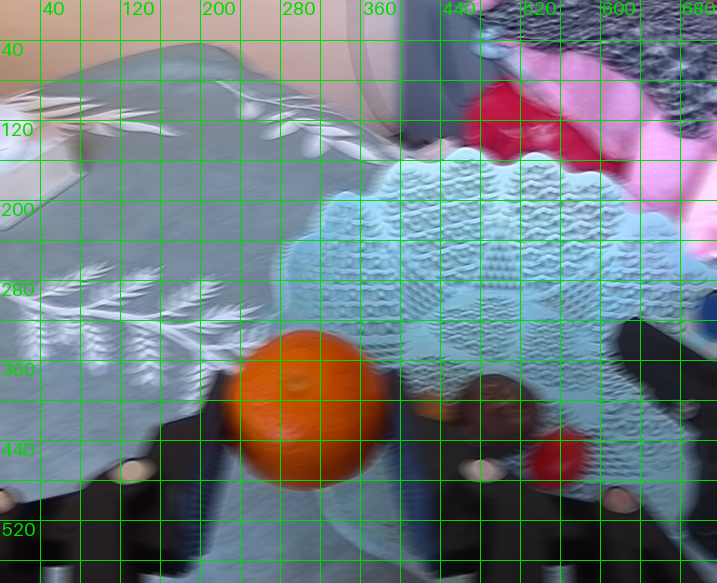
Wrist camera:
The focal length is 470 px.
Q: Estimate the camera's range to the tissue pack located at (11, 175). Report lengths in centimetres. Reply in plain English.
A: The estimated depth of the tissue pack located at (11, 175) from the camera is 27.6 cm.
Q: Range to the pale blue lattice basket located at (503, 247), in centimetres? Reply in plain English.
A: The distance between the lens and the pale blue lattice basket located at (503, 247) is 25.8 cm.
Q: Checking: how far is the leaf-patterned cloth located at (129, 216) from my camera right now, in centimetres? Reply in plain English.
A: Judging by eye, the leaf-patterned cloth located at (129, 216) is 30.4 cm from the camera.
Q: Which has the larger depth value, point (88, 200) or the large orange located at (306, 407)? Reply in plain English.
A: Between point (88, 200) and the large orange located at (306, 407), the greater distance from the camera belongs to point (88, 200).
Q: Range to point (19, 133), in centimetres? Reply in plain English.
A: Relative to the camera, point (19, 133) sits at a depth of 27.8 cm.
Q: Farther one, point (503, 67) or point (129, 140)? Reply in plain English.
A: Between point (503, 67) and point (129, 140), the one lying at greater depth is point (503, 67).
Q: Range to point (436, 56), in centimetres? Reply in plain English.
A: Point (436, 56) lies at roughly 138.9 cm from the camera.
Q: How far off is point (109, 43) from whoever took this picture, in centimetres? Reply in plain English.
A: Point (109, 43) lies at roughly 90.9 cm from the camera.
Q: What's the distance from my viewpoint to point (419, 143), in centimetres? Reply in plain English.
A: Point (419, 143) has a depth from the camera of 158.3 cm.
